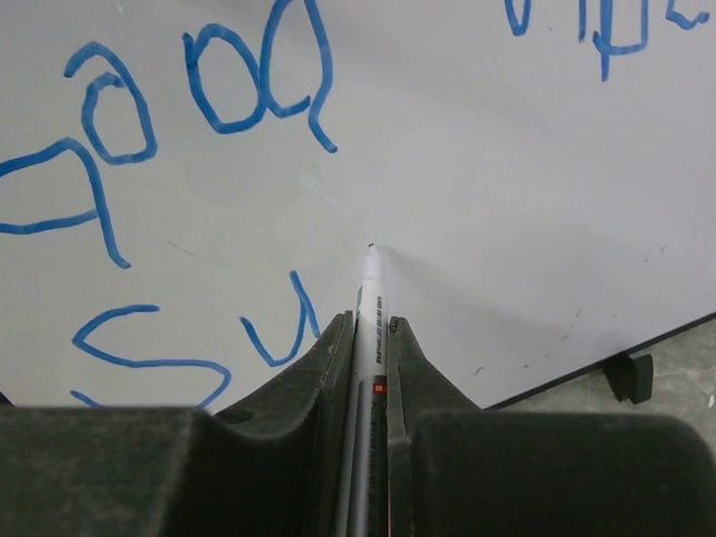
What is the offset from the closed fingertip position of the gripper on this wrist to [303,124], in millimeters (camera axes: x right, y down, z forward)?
(-24, -70, 29)

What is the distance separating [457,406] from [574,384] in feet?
0.88

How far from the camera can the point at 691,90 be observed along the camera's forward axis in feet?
0.67

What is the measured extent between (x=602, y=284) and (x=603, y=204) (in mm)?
54

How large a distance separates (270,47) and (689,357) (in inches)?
12.83

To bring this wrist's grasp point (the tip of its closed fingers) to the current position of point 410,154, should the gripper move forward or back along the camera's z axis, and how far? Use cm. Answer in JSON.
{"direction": "forward", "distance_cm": 4.6}

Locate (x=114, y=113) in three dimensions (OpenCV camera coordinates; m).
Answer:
(-0.077, -0.049, 0.159)

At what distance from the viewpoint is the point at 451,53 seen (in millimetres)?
180

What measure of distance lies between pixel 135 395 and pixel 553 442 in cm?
21.7

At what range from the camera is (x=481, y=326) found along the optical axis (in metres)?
0.25

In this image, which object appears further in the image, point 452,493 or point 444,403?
point 444,403

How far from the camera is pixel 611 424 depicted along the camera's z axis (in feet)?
0.11

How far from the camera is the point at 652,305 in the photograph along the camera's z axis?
0.914 ft

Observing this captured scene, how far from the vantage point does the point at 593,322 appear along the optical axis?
0.894ft

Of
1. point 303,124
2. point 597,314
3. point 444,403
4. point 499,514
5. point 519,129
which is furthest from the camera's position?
point 597,314

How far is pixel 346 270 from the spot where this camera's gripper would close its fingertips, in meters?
0.07

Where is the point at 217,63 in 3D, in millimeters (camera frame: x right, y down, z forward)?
(-45, -67, 160)

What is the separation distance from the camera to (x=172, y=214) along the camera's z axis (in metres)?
0.18

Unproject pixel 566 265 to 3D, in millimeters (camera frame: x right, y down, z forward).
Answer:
(108, -1, 243)

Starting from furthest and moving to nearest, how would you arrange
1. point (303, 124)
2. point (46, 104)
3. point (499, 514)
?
point (303, 124) → point (46, 104) → point (499, 514)

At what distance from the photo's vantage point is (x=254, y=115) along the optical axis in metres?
0.17

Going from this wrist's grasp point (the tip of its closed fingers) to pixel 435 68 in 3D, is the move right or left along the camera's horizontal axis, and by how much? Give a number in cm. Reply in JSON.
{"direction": "right", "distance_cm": 2.5}

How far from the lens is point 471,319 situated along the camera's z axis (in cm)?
24.4

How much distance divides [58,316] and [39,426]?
17.6 cm

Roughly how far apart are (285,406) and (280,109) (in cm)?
12.3

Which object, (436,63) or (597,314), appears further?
(597,314)
